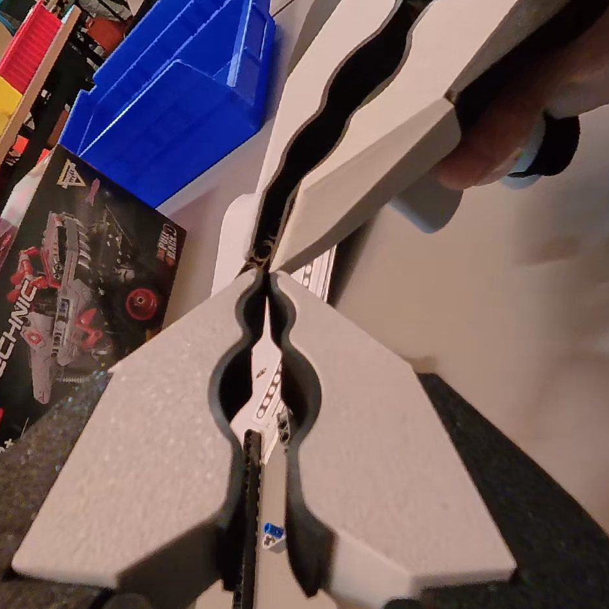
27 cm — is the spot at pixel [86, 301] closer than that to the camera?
No.
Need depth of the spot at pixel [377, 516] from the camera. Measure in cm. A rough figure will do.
The spot at pixel [377, 516] sits 7 cm from the camera.
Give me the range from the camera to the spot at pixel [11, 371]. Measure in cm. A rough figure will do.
The z-distance from the camera to the spot at pixel [11, 371] is 35 cm.
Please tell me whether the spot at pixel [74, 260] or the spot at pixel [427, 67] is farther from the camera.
Seen from the camera, of the spot at pixel [74, 260] and the spot at pixel [427, 67] the further one is the spot at pixel [74, 260].
